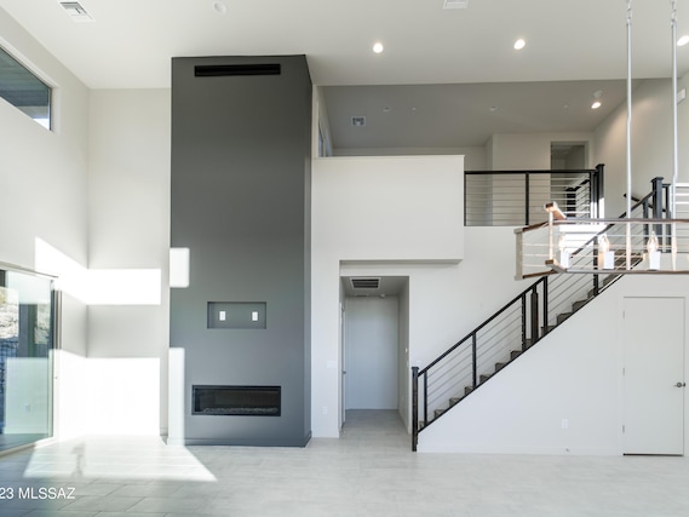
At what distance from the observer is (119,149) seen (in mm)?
7693

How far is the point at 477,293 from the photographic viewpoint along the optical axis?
7315 mm

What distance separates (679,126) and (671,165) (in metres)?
0.59

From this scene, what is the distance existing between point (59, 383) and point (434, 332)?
5.30 m

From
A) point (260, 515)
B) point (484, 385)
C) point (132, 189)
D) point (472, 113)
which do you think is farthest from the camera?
point (472, 113)

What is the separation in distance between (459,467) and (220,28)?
5.96 meters

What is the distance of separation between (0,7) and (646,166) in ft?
31.3

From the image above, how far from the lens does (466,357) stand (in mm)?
7296

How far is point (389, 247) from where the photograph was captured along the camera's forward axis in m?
7.10

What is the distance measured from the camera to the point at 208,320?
6.73 m

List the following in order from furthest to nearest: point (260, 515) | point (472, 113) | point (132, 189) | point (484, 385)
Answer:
1. point (472, 113)
2. point (132, 189)
3. point (484, 385)
4. point (260, 515)

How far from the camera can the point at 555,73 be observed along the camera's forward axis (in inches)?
284

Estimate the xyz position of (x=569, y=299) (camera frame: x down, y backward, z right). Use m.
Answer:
(0.60, -7.21, 3.30)

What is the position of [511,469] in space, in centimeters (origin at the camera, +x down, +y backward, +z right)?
(240, -564, 191)

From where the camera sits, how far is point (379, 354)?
9.42m

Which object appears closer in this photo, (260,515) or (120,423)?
(260,515)

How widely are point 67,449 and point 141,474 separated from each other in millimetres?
1682

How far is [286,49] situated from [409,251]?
3196 mm

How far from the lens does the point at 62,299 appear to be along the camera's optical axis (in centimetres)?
706

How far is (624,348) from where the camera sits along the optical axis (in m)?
6.36

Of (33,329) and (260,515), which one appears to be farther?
(33,329)

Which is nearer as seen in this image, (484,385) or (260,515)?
(260,515)

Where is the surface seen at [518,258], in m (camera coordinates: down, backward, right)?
(0.00, -4.45, 1.57)
